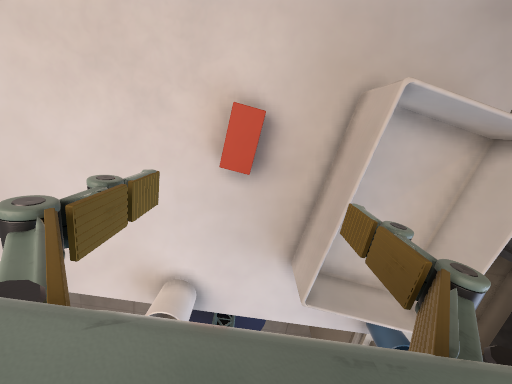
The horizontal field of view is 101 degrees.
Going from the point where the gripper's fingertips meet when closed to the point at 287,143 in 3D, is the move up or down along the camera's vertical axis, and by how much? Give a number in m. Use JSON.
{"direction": "up", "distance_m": 0.113}

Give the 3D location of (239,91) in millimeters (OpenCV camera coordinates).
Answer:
(-33, -199, 417)

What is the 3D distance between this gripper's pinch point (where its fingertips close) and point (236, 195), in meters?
0.283

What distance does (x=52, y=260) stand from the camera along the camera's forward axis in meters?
0.067

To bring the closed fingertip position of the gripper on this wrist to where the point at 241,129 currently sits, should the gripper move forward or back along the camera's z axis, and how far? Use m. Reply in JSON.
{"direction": "forward", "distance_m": 0.180}

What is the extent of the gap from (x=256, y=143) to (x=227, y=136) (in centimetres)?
5.4

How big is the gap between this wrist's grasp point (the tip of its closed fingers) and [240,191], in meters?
0.279

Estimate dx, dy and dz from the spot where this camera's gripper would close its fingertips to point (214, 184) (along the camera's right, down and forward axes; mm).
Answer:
(-91, -27, 272)

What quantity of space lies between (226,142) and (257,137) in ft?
0.189

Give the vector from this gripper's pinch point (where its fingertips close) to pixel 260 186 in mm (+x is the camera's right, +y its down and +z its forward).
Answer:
(12, -23, 273)

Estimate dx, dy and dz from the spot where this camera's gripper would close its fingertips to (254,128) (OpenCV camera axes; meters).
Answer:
(0.000, -0.125, 0.180)

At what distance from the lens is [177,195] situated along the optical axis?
47.9cm

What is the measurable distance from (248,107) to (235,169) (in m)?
0.113

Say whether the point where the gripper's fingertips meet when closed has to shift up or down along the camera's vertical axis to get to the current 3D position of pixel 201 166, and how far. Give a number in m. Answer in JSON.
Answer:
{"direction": "up", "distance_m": 0.066}

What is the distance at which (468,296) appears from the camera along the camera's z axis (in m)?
0.101

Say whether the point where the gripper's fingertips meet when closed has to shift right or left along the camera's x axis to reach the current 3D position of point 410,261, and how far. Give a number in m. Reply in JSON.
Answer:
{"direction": "right", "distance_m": 0.091}

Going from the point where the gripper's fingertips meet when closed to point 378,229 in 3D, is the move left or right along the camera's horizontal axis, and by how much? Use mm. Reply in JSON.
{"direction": "right", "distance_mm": 90}

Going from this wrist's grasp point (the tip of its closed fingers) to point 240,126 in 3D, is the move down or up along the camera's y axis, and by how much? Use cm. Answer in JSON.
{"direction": "up", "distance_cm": 12.8}

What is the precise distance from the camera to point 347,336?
105.4 centimetres

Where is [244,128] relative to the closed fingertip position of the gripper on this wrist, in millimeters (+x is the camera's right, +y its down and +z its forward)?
(-18, -125, 180)
